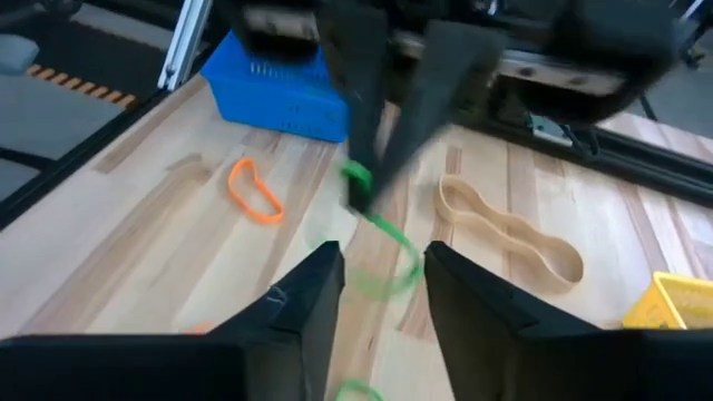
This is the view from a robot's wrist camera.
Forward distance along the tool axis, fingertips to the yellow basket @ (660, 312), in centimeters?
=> 11.8
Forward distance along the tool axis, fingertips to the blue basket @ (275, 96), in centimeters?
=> 25.1
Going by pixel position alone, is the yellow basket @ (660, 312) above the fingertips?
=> No
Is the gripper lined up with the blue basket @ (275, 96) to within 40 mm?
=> No
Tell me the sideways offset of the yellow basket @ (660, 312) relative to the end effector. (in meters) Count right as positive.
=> 0.211
